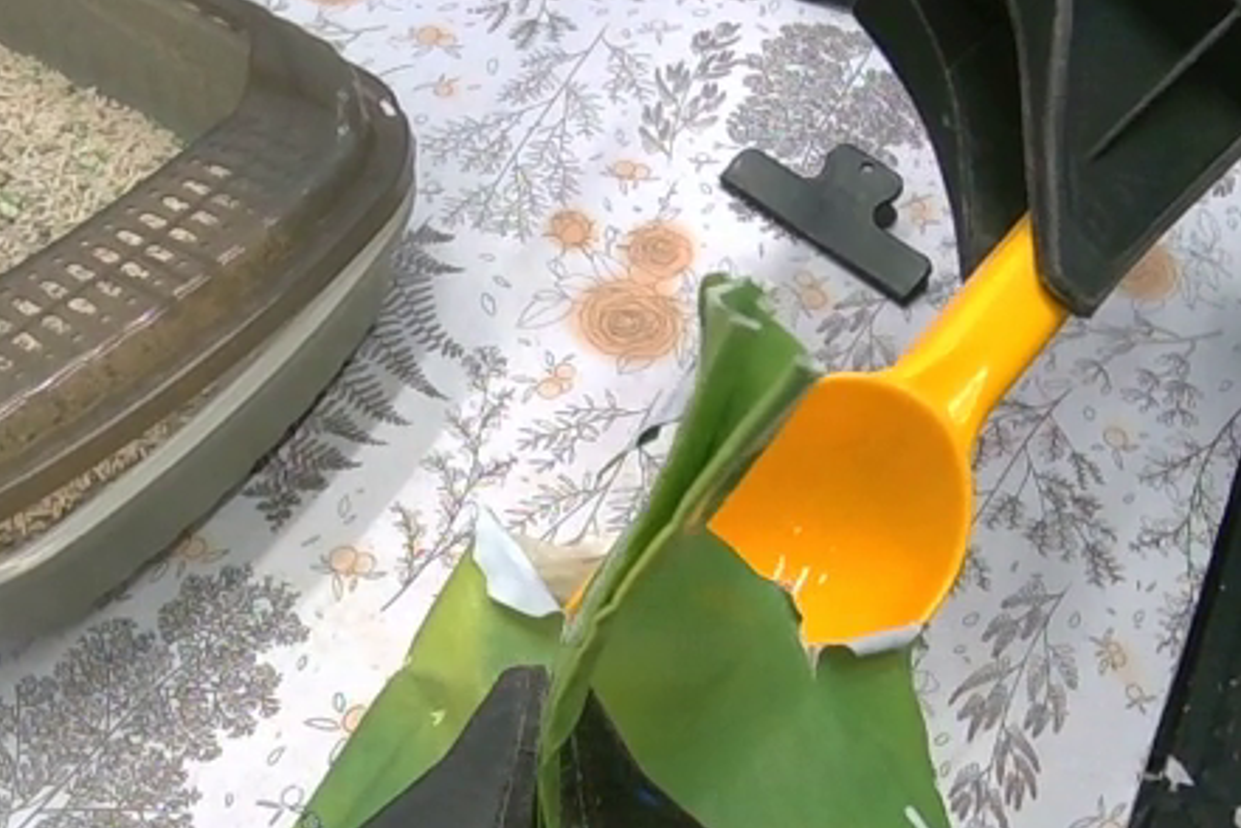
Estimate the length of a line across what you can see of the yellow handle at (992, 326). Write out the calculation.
True size ≈ 2.1 cm
Endpoints: (957, 297), (1030, 358)
Size in the image = √((1030 - 957)² + (358 - 297)²) = 95 px
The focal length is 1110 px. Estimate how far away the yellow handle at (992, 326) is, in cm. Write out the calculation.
Depth = focal length · true size / size in the image = 1110 · 2.1 / 95 = 24.5 cm
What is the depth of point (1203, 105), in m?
0.255
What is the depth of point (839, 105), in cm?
51.8
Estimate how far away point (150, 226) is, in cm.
35.6
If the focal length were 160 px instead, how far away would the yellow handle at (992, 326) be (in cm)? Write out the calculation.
Depth = focal length · true size / size in the image = 160 · 2.1 / 95 = 3.5 cm
